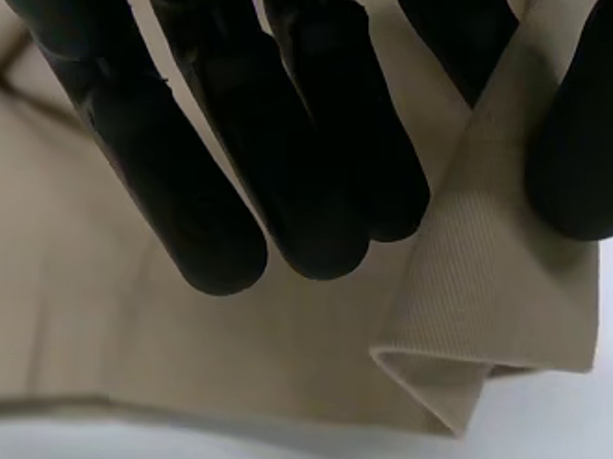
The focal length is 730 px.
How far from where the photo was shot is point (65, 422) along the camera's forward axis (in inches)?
10.73

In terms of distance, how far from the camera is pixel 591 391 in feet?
0.755

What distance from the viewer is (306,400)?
25.2cm

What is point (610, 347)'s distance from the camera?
0.768 feet

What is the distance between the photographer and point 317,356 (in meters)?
0.258

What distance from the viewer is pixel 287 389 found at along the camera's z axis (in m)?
0.255

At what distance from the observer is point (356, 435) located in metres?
0.245

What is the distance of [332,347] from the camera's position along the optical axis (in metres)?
0.257

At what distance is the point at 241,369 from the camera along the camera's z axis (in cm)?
26.2

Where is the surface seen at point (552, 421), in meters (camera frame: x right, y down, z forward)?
(0.082, 0.064, 0.230)

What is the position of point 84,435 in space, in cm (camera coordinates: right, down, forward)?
(-7.9, 7.5, 26.9)
